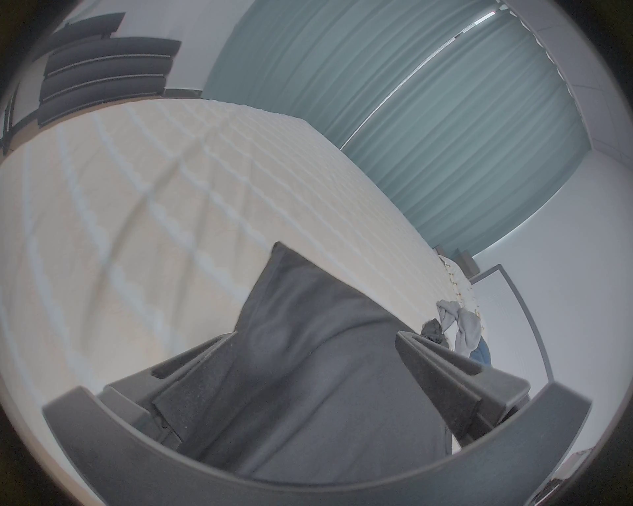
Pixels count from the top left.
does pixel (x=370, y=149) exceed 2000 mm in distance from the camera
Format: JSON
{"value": false}

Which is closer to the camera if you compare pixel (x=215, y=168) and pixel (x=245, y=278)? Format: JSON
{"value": "pixel (x=245, y=278)"}

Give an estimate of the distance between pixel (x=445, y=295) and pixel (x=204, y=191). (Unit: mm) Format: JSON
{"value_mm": 1037}

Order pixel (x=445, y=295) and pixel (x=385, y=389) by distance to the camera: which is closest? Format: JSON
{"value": "pixel (x=385, y=389)"}

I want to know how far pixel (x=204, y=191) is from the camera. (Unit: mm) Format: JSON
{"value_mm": 201}

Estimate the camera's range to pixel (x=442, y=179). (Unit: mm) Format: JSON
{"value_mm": 1144}

